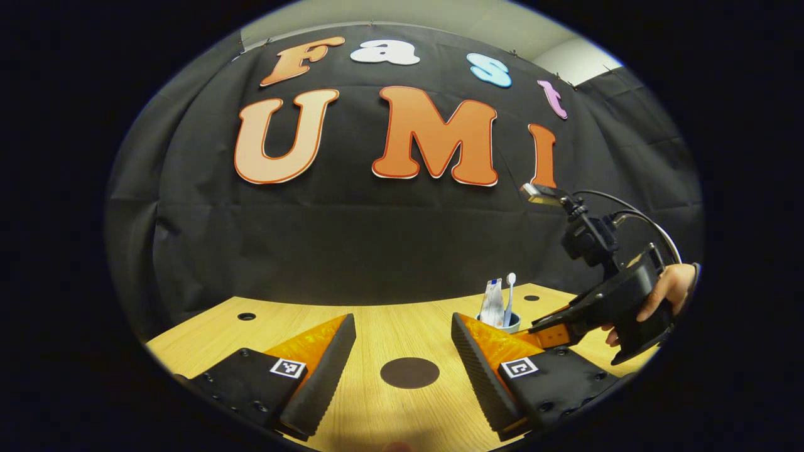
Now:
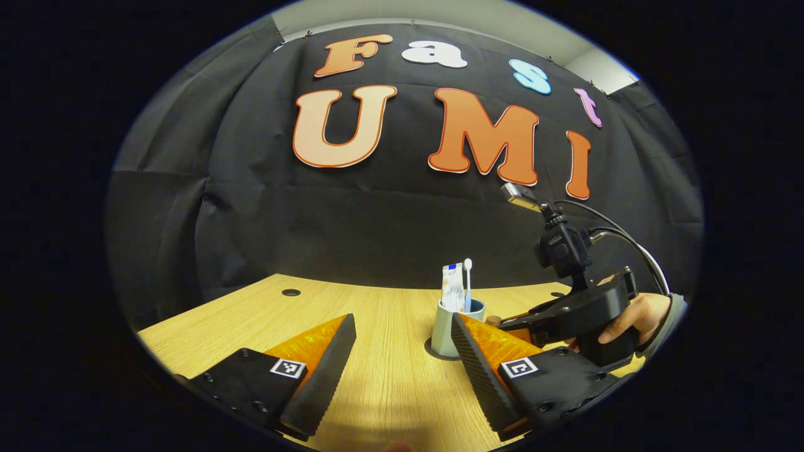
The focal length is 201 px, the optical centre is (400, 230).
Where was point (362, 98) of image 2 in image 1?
[302, 105]
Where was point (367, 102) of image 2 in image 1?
[307, 108]
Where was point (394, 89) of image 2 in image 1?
[336, 92]
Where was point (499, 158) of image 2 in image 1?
[452, 159]
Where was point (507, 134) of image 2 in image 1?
[461, 132]
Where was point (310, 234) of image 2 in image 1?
[258, 255]
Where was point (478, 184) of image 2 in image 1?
[431, 189]
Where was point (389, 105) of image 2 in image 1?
[330, 110]
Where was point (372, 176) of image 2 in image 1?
[313, 190]
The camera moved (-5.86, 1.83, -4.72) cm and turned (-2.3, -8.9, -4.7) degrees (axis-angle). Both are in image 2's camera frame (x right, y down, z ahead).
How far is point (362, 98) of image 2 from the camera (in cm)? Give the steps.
In image 1: (302, 105)
Lens distortion: too large to triangulate
Depth by eye ≈ 47.1 cm
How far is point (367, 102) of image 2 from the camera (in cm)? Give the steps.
In image 1: (307, 108)
Lens distortion: too large to triangulate
Depth by eye ≈ 47.5 cm
